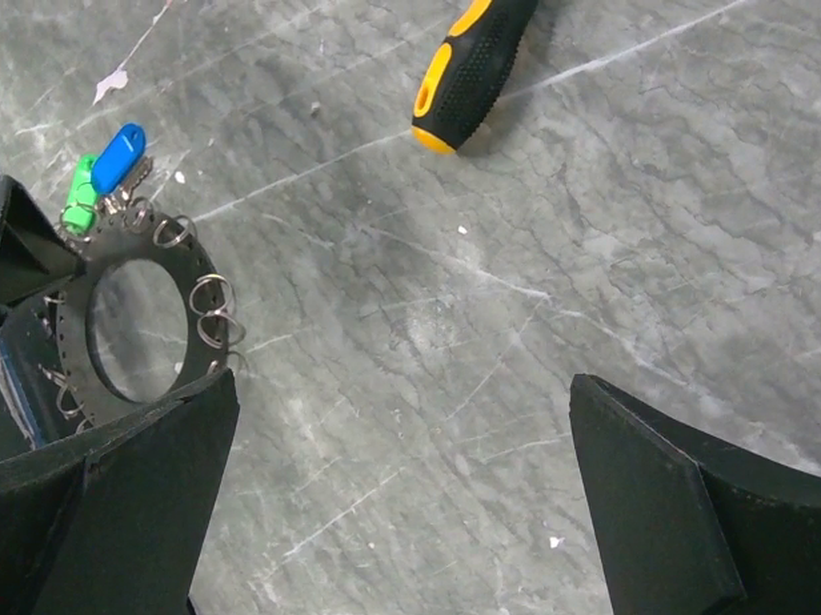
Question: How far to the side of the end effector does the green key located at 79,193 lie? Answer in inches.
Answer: Roughly 8.1 in left.

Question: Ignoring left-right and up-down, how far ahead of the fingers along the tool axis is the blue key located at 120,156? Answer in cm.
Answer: Approx. 20.4 cm.

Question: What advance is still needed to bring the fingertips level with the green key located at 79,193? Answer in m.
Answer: Something like 0.202 m.

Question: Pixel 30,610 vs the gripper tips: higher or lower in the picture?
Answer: Pixel 30,610 is lower in the picture.

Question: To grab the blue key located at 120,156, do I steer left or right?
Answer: I'd say left.

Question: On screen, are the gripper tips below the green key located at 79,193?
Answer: Yes.

